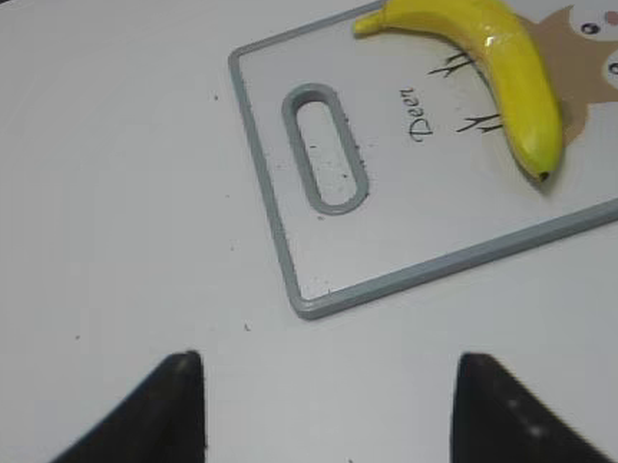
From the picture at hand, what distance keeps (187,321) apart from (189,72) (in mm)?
202

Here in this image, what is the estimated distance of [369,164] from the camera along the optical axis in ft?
1.47

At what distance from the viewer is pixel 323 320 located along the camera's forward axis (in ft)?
1.34

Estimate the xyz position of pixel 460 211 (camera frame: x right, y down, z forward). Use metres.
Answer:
(0.090, -0.012, 0.415)

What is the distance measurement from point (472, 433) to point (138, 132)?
0.44m

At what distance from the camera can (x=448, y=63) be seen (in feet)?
1.55

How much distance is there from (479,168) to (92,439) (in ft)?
1.21

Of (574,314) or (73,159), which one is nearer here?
(574,314)

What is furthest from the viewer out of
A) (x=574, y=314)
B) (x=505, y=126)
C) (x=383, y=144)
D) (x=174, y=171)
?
(x=174, y=171)

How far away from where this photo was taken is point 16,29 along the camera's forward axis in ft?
1.94

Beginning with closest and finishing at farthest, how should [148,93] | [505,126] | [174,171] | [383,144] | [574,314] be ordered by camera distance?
[574,314] < [505,126] < [383,144] < [174,171] < [148,93]

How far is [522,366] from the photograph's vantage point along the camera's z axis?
14.62 inches

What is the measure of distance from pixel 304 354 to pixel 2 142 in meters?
0.29

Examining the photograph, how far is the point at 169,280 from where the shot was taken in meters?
0.44

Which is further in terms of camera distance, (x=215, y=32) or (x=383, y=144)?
(x=215, y=32)

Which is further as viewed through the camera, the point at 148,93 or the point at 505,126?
the point at 148,93

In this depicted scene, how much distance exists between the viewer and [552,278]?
39.1 centimetres

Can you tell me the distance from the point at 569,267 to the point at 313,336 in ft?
0.49

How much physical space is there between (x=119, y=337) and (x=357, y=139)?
0.19m

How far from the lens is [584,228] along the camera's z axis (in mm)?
399

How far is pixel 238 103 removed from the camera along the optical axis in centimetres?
49.7

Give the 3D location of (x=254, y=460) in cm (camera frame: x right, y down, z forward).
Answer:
(-2.9, 12.1, 37.6)

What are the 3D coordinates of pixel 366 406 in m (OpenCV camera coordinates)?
(0.031, 0.093, 0.378)
